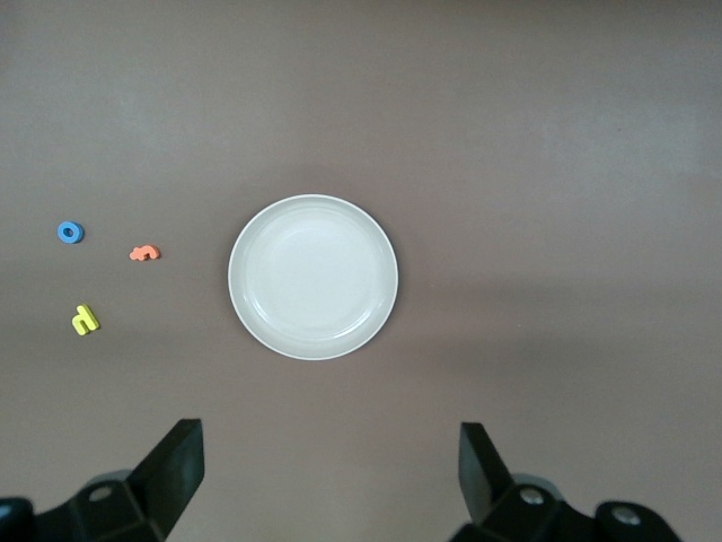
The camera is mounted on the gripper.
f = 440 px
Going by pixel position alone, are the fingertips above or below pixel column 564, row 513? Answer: above
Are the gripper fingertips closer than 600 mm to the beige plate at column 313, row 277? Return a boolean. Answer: true
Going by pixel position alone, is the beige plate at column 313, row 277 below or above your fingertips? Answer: above
